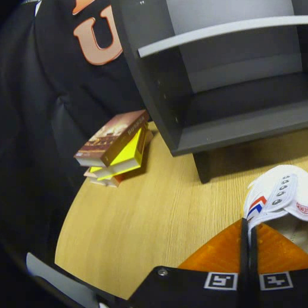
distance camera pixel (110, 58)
Approximately 726 millimetres.
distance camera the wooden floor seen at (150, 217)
Approximately 438 millimetres.
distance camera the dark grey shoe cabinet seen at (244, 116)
Approximately 367 millimetres.
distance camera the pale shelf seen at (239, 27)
Approximately 190 millimetres.
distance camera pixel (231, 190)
Approximately 382 millimetres.
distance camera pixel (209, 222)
Approximately 350 millimetres.
